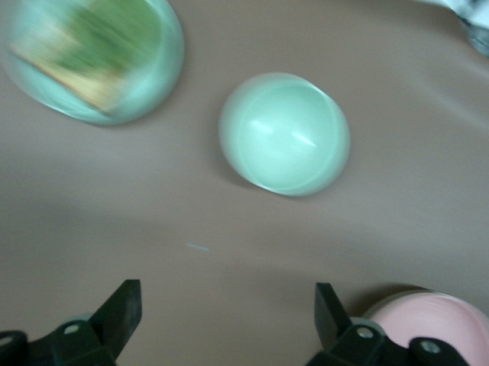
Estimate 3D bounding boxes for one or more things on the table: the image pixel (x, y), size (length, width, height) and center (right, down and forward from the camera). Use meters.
- mint green bowl: [280, 133]; [0.165, 0.138, 0.038]; [0.046, -0.061, 0.376] m

